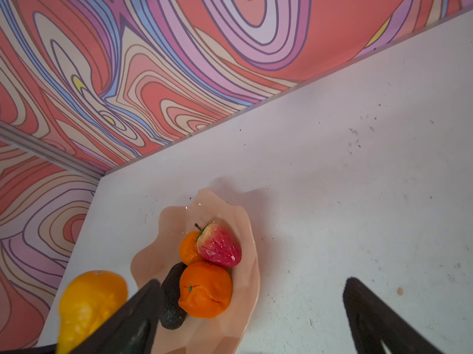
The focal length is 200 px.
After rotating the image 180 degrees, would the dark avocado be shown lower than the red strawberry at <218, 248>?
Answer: no
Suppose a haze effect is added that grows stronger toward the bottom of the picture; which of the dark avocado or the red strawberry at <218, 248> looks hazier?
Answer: the dark avocado
